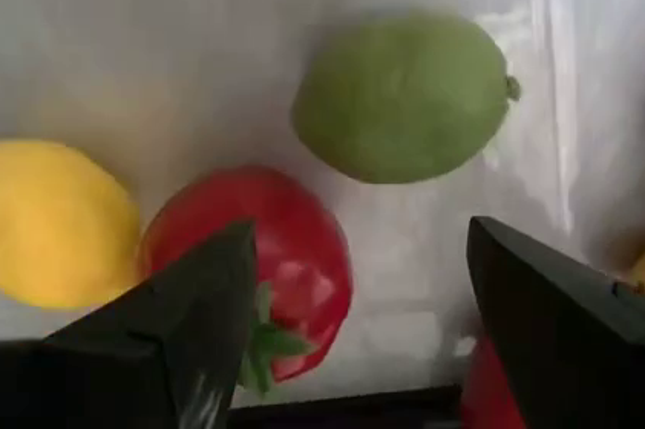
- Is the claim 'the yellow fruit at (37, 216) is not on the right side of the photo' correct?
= yes
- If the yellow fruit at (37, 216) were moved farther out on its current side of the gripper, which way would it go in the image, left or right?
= left
